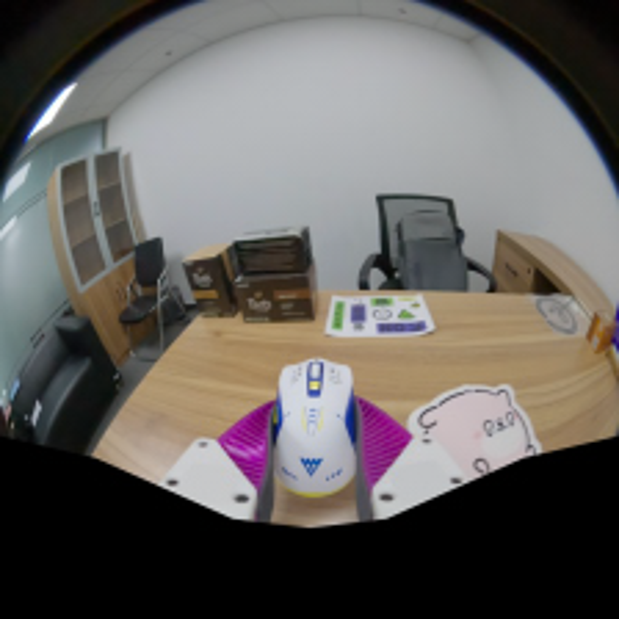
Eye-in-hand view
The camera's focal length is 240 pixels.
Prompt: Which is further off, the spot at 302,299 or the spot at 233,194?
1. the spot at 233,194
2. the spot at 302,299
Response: 1

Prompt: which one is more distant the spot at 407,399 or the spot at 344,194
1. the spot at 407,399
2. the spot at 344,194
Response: 2

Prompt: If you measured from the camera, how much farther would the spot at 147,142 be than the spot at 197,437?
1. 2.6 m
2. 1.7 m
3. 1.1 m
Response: 3

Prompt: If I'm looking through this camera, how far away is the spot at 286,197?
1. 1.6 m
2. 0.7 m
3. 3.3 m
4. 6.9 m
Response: 1

